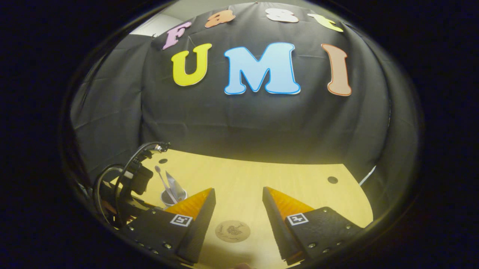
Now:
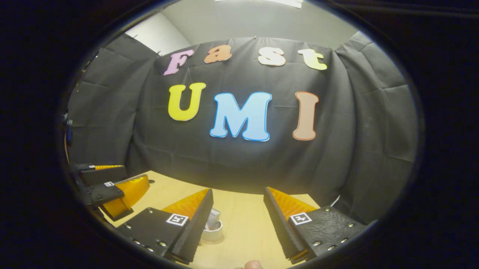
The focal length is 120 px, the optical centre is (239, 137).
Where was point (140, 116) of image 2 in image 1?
[145, 94]
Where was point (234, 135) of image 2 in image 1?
[255, 89]
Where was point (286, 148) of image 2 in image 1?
[321, 104]
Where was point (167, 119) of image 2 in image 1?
[174, 88]
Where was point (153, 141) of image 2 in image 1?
[163, 115]
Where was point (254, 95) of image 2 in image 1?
[272, 45]
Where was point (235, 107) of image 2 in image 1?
[251, 59]
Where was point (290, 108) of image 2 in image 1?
[318, 59]
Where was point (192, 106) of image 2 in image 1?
[199, 68]
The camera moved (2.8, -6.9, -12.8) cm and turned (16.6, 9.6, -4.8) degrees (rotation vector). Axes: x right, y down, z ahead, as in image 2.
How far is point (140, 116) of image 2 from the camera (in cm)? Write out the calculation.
Same point in image 1: (145, 94)
Lens distortion: too large to triangulate
Depth by eye ≈ 81.3 cm
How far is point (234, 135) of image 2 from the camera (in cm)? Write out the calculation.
Same point in image 1: (255, 89)
Lens distortion: too large to triangulate
Depth by eye ≈ 70.6 cm
